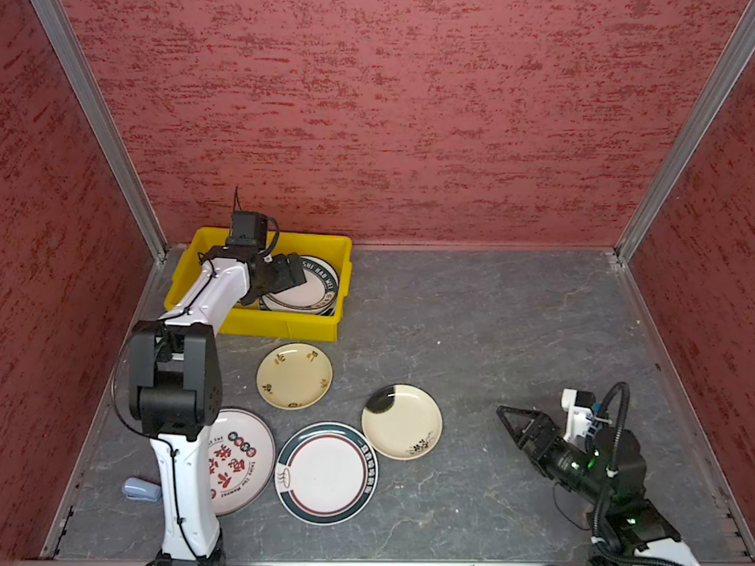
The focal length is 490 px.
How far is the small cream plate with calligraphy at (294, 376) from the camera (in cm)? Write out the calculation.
Actual size ~ 15.9 cm
Endpoints: (255, 376), (333, 376)
Size in pixels = 333 - 255 = 78 px
Distance from the camera = focal length * actual size / size in pixels = 490 * 15.9 / 78 = 99.9 cm
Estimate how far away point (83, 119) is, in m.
0.968
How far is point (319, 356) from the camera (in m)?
1.028
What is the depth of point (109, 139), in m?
1.015
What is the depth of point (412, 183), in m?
1.124
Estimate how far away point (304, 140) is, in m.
1.039
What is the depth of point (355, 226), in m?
1.240
